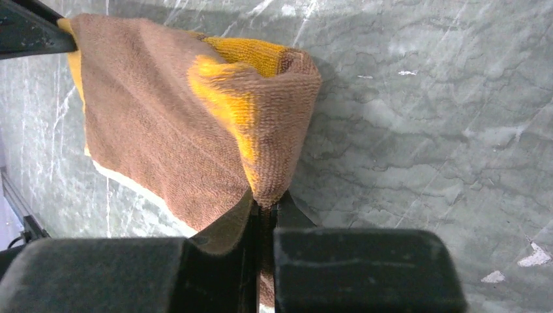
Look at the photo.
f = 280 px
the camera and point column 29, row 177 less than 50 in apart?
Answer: Yes.
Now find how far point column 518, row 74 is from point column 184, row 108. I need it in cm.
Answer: Looks like 15.5 cm.
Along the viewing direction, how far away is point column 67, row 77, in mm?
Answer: It's 327 mm away.
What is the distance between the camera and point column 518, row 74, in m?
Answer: About 0.092 m.
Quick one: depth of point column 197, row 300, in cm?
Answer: About 3.9 cm.
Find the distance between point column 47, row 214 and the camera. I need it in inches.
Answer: Roughly 18.7 in from the viewpoint.
